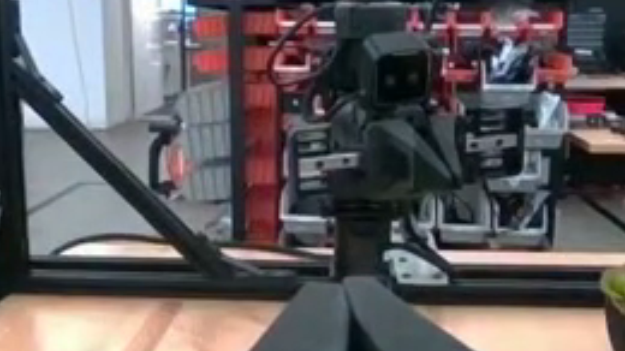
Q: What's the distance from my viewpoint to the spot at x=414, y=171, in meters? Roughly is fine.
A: about 0.54 m
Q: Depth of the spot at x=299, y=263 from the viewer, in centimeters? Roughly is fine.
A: about 81 cm
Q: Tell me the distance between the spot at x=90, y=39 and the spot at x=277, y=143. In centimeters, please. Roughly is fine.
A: about 289 cm
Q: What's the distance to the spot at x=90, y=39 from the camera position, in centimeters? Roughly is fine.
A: about 497 cm
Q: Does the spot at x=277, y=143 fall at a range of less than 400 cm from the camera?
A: yes
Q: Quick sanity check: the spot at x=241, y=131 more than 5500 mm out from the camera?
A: no
